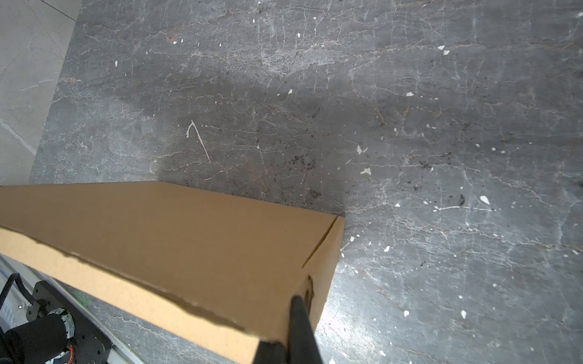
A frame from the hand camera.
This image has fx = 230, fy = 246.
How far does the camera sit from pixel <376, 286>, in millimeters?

250 mm.

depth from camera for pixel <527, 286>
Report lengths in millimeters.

212 mm.

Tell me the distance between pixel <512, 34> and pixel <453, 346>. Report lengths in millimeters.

289 mm.

